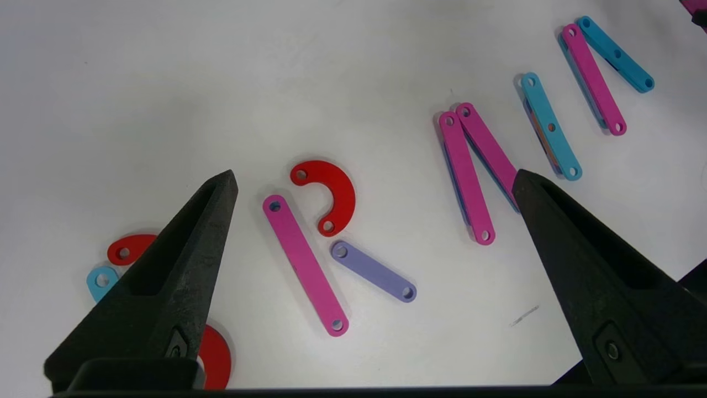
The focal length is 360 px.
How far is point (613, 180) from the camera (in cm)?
38.3
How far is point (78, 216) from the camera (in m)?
0.273
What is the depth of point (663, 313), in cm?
7.2
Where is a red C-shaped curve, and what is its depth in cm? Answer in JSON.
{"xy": [320, 172], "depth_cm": 31.0}
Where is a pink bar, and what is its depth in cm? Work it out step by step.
Location: (278, 213)
Endpoints: (269, 196), (341, 334)
Span in the image = √((341 − 269)² + (334 − 196)²) = 156 px
Real span ≈ 13.2 cm
Distance = focal length × real span / span in the image = 360 × 13.2 / 156 = 30.5 cm
